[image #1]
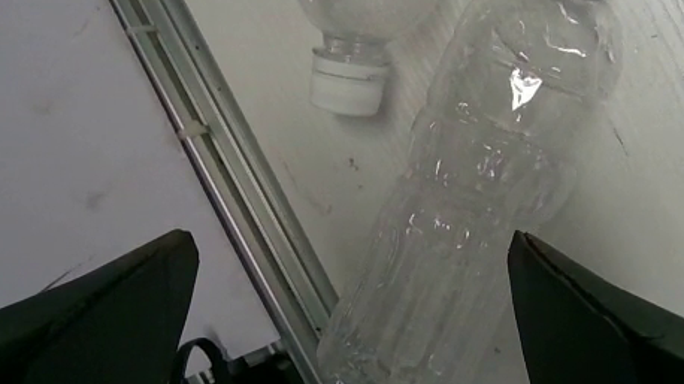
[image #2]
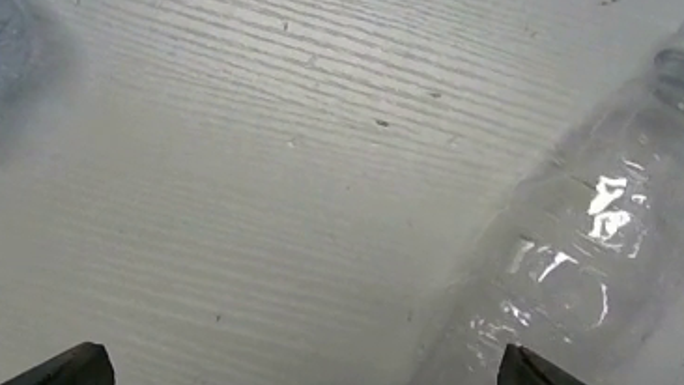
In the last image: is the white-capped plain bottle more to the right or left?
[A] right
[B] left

[A] right

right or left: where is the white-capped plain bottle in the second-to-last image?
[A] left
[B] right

[B] right

